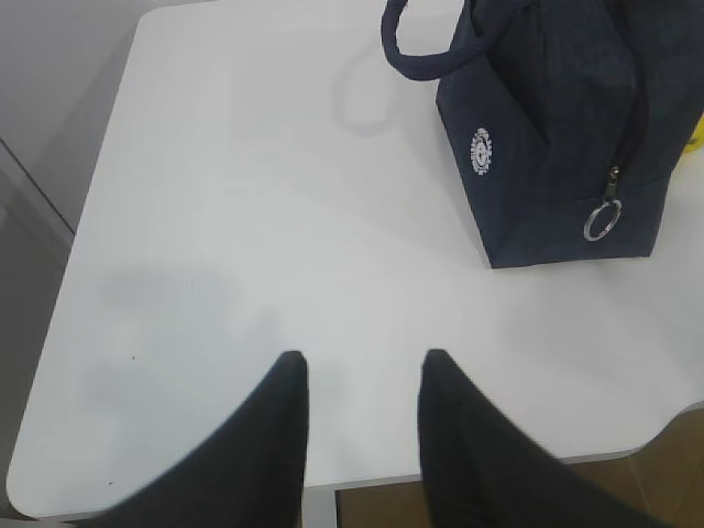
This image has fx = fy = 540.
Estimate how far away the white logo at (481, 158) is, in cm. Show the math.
True span ≈ 3.5 cm
Opposite edges: (481, 128), (481, 175)
Span in the image = 175 - 128 = 47 px
Distance = focal length × true span / span in the image = 540 × 3.5 / 47 = 40.2 cm
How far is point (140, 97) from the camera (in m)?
0.591
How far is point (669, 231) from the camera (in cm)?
42.8
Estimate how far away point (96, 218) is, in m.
0.487
